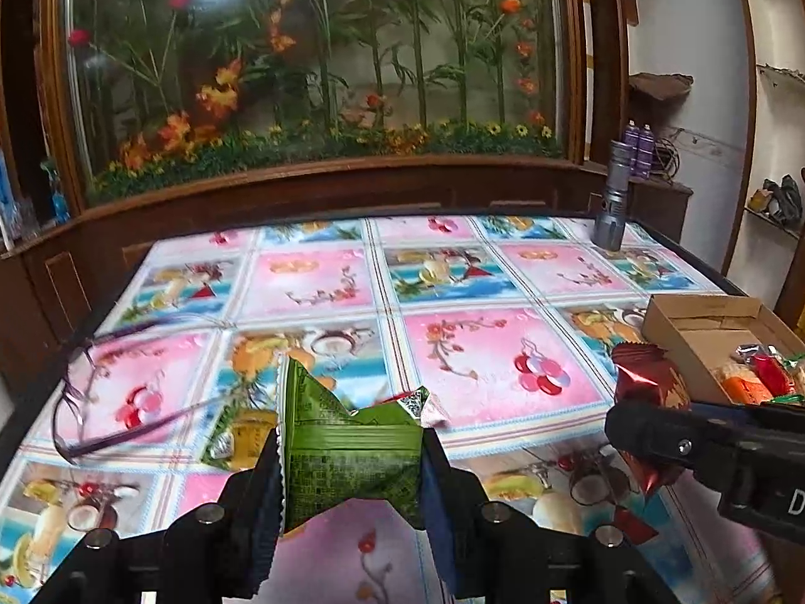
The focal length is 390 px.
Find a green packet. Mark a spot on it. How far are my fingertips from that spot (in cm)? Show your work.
Where the fingertips would meet: at (352, 438), depth ≈ 13.1 cm
Green packet: at (335, 454), depth ≈ 10.4 cm
Ahead = object depth - fingertip depth = 10.4 - 13.1 = -2.7 cm
Right of the fingertips ≈ -0.5 cm
Down from the fingertips ≈ -0.2 cm
Distance = √(ahead² + right² + down²) = √((-2.7)² + (-0.5)² + (-0.2)²) = 2.8 cm
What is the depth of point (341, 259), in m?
0.431
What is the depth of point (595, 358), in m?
0.261
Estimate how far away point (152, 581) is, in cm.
6.2
